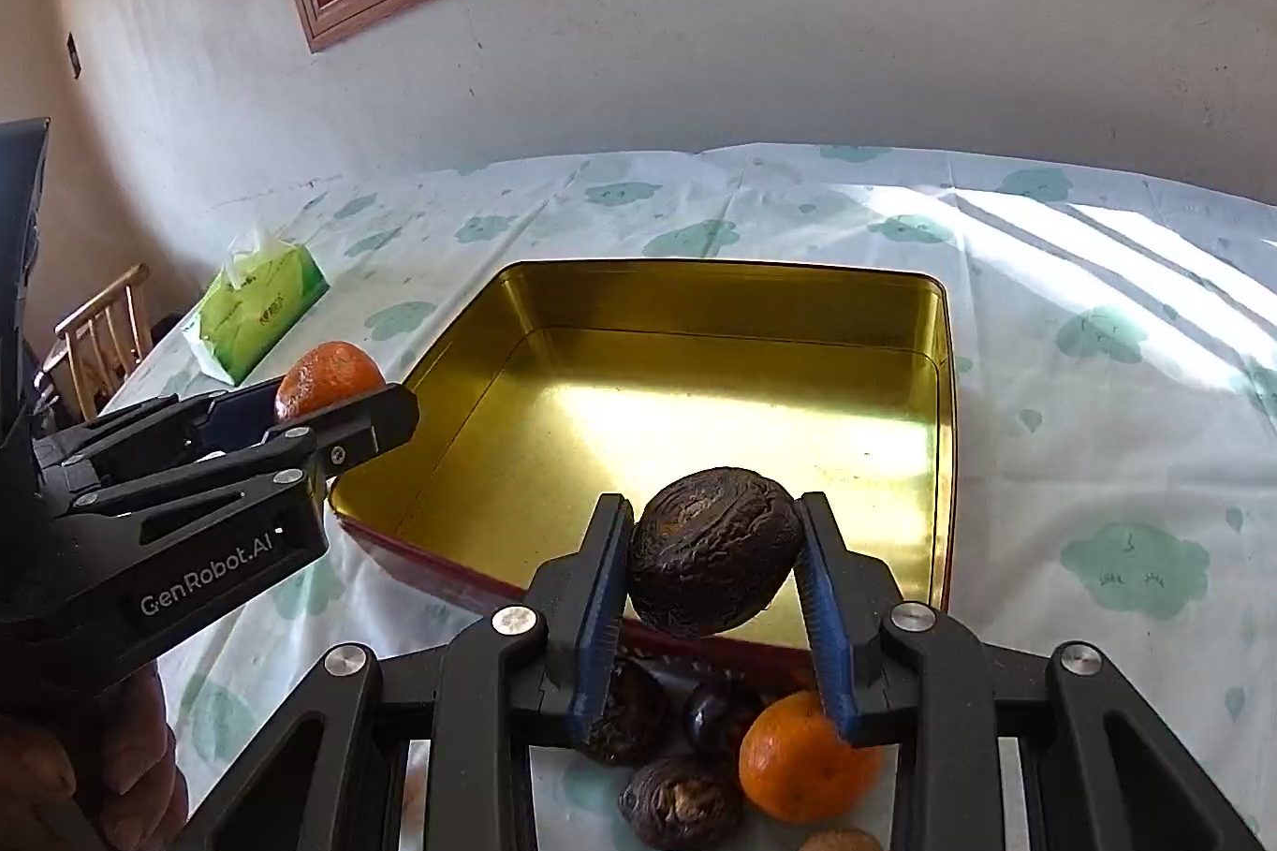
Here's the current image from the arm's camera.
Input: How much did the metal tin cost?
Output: I can't tell the tin's price from a photo.
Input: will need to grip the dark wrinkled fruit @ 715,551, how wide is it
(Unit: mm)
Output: 31
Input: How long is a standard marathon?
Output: About 42.2 kilometres
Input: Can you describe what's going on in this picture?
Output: Two black grippers are holding fruit near an open, gold-lined tin on a table, with more fruit lying in front of it.
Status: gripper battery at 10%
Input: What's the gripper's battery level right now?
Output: The gripper's battery is at 10%.
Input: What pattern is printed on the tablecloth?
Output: Green clouds and droplets
